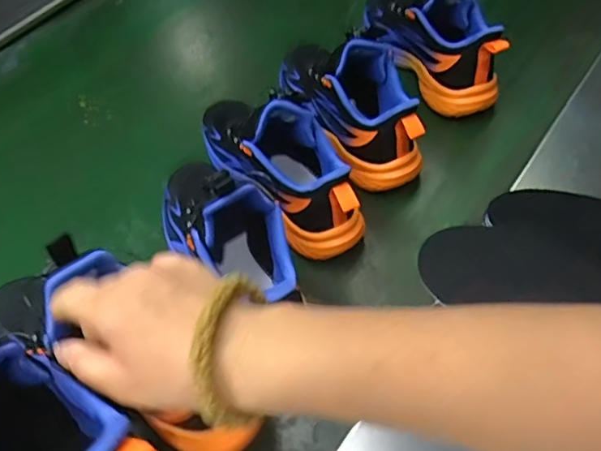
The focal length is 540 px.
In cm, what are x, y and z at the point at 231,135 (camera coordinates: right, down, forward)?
(-7.6, -9.9, 59.6)

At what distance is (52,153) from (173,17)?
0.355 m

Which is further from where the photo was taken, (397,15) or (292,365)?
(397,15)

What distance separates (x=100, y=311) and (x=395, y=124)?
1.280ft

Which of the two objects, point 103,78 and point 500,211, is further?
point 103,78

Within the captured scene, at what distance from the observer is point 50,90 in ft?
2.659

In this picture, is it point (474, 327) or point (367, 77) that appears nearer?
point (474, 327)

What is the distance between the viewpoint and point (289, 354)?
228 mm

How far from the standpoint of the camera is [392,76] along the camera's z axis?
60.5 centimetres

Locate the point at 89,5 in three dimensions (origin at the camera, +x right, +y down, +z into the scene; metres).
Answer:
(-0.391, -0.408, 0.990)

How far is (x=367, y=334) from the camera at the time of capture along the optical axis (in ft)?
0.739

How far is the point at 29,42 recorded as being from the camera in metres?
0.909

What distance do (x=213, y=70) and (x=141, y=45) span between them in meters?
0.139

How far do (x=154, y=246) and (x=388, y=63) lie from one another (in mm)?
327

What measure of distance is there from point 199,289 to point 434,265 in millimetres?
196

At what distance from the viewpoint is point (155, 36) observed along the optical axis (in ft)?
2.932

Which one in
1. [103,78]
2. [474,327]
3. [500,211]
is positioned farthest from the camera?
[103,78]

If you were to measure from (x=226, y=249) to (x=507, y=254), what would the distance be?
0.288 m

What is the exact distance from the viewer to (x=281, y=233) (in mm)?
476

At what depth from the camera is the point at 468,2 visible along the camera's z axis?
66.9cm

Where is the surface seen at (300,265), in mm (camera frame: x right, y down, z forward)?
(0, 42, 562)

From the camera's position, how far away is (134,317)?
0.242m

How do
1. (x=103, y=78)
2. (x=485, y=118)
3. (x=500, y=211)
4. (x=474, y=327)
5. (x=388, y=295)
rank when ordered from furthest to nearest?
(x=103, y=78) > (x=485, y=118) > (x=388, y=295) > (x=500, y=211) > (x=474, y=327)
